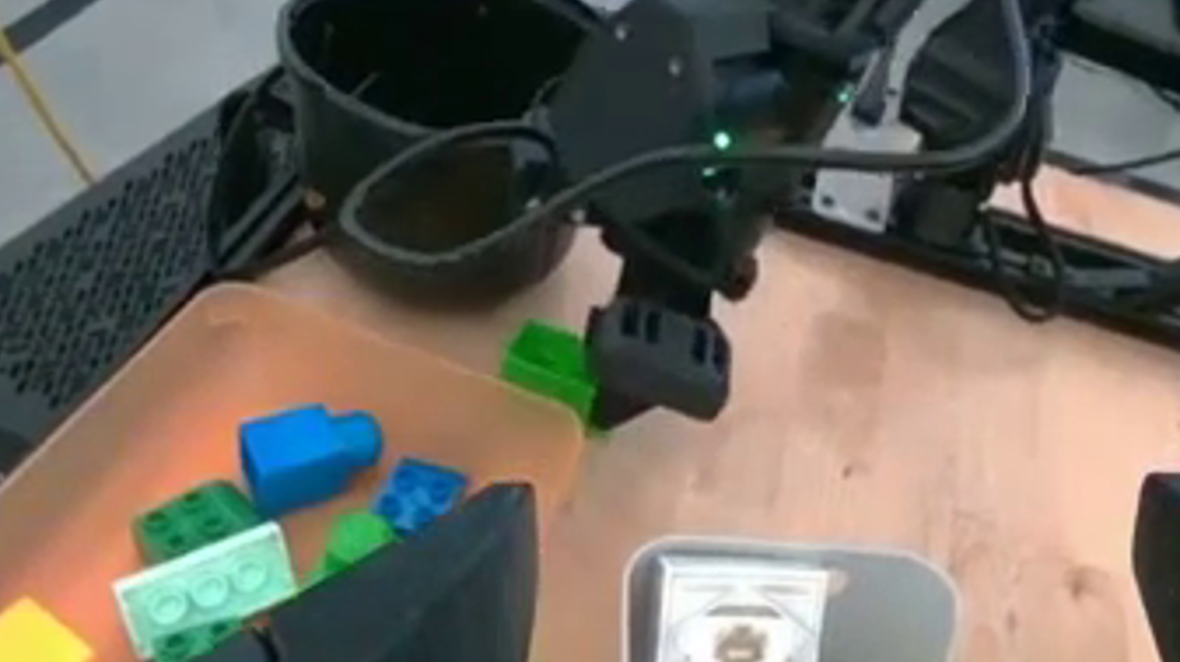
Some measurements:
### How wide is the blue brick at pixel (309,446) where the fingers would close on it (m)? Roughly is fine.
approx. 0.06m

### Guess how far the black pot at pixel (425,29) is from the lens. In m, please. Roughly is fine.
approx. 0.64m

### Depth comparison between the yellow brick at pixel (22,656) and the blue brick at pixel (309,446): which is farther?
the blue brick

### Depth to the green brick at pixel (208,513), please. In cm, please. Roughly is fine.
approx. 47cm

